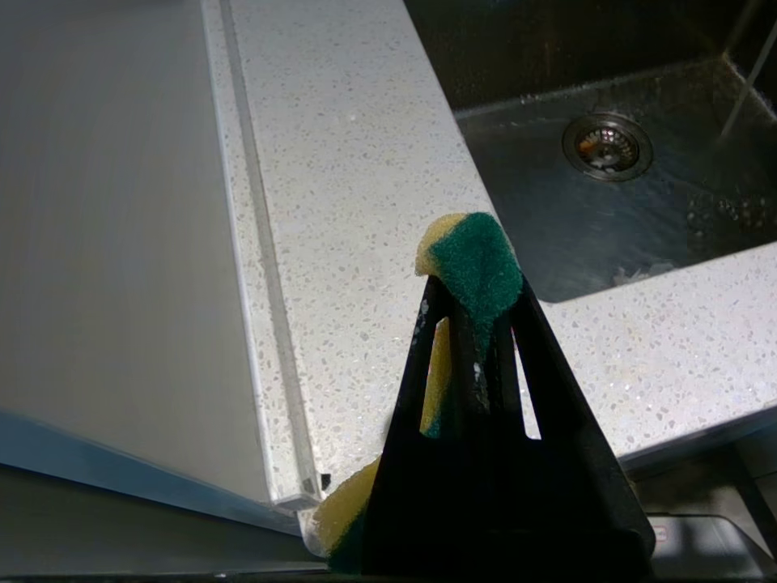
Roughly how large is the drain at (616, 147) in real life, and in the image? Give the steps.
True size: about 12.0 cm
Endpoints: (562, 147), (651, 147)
Size in the image = 651 - 562 = 89 px
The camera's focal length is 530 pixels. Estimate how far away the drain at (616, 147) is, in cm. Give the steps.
Distance = focal length * true size / size in the image = 530 * 12.0 / 89 = 71.5 cm
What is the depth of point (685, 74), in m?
0.761
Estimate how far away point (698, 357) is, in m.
0.329
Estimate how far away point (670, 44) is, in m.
0.727
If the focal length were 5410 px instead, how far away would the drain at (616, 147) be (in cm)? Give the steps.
Distance = focal length * true size / size in the image = 5410 * 12.0 / 89 = 729.4 cm
